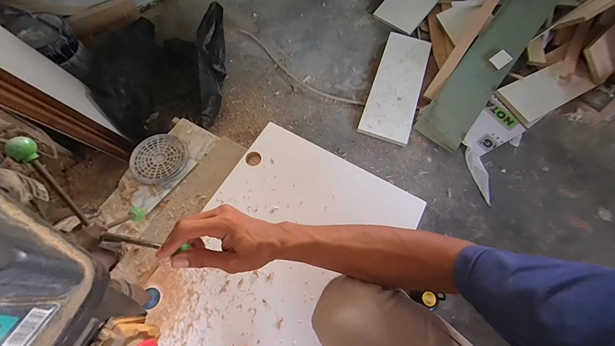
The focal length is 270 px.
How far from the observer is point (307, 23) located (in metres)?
1.121

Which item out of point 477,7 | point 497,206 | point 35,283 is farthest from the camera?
point 477,7

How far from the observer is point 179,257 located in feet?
1.011

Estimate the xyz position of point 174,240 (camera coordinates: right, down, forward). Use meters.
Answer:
(-0.147, 0.074, 0.300)

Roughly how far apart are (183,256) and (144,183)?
13.58 inches

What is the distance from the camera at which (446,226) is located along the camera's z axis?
0.802 metres

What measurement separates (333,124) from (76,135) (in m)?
0.713

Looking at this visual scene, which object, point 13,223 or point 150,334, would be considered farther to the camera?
point 150,334

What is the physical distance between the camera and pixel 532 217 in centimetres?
81.7

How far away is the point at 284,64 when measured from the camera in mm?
1029

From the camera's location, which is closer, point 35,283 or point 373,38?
point 35,283

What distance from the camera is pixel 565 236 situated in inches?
31.09

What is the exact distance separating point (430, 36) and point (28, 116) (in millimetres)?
1288

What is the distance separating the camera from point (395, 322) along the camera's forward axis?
33.0cm

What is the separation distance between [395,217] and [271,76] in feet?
2.343

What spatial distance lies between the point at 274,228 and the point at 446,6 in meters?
1.193

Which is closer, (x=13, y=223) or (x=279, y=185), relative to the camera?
(x=13, y=223)

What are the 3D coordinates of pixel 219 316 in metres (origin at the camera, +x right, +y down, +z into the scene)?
(-0.154, 0.249, 0.471)

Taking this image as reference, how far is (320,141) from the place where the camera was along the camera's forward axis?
2.974 ft

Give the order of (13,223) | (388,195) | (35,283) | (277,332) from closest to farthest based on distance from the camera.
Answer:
(35,283) → (13,223) → (277,332) → (388,195)

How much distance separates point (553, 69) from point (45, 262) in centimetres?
137.9

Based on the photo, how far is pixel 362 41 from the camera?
1.093 meters

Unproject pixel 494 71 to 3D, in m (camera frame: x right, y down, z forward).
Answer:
(0.692, -0.376, 1.007)
